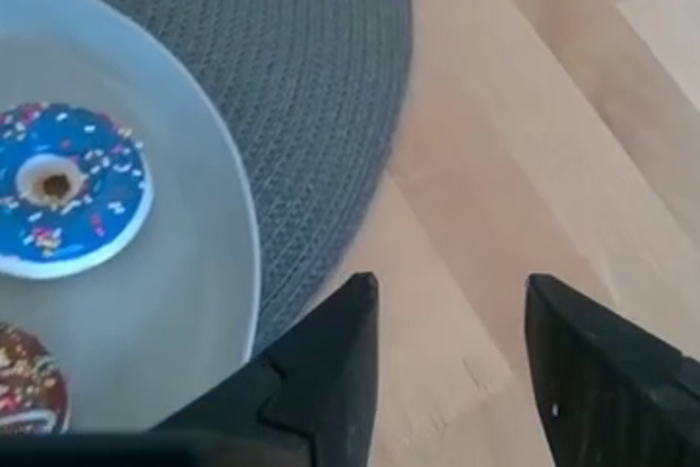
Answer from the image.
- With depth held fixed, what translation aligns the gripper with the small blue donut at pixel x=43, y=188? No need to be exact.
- Getting the TCP in line with the small blue donut at pixel x=43, y=188 takes 107 mm left and 1 mm up.
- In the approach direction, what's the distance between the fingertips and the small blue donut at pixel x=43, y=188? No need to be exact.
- Depth-wise, along the approach, the small blue donut at pixel x=43, y=188 lies in front of the fingers by 63 mm.
